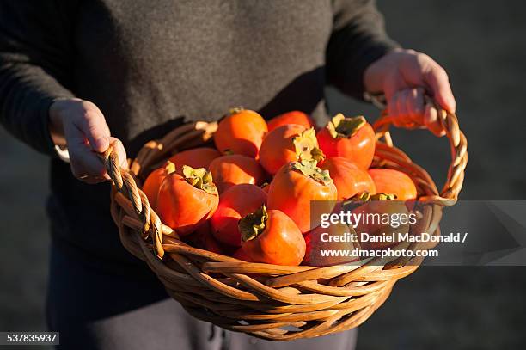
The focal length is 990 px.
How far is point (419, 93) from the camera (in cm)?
125.9
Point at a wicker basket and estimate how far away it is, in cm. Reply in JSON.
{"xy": [260, 282], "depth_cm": 103.2}
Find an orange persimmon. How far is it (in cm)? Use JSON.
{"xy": [186, 199], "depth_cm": 106.8}
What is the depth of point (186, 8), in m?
1.230
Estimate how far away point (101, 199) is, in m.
1.306
